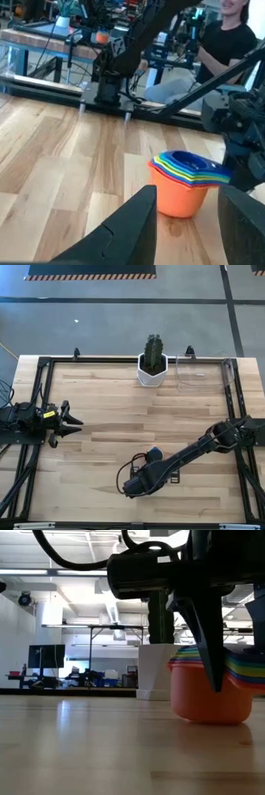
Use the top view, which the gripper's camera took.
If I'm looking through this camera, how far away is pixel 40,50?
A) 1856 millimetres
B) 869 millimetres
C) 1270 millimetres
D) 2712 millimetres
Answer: A) 1856 millimetres
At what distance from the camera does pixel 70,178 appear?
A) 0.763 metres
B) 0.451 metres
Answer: B) 0.451 metres
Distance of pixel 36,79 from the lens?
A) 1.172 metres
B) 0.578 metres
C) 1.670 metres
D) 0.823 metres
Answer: D) 0.823 metres
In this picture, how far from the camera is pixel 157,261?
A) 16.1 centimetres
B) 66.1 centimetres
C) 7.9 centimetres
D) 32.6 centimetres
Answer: D) 32.6 centimetres
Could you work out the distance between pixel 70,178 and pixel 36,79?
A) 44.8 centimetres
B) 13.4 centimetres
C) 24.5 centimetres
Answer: A) 44.8 centimetres
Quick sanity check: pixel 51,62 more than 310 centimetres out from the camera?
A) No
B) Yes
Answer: A) No
